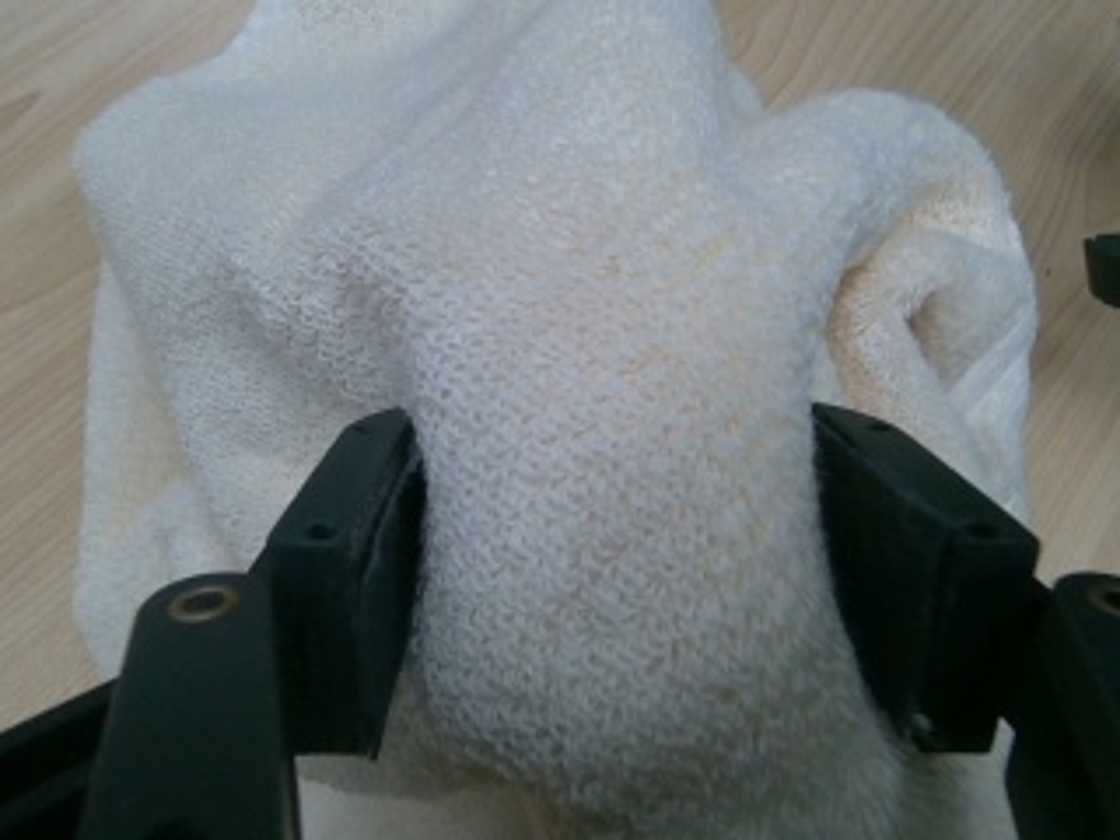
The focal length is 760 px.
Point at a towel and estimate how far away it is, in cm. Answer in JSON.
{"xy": [467, 211], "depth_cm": 9.8}
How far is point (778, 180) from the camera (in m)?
0.108
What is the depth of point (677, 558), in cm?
8.2
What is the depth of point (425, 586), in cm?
9.0
